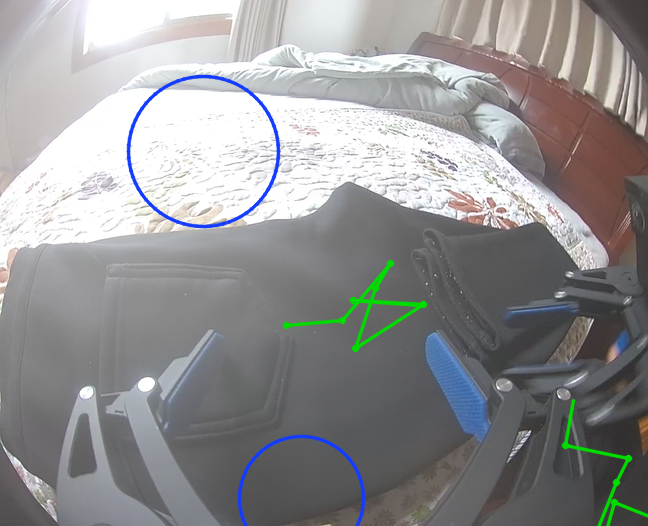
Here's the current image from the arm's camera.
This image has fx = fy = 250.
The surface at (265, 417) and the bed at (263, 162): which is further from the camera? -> the bed at (263, 162)
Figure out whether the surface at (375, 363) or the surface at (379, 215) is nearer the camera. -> the surface at (375, 363)
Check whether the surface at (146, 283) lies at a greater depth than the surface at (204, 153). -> no
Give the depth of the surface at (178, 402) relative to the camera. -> 65 mm
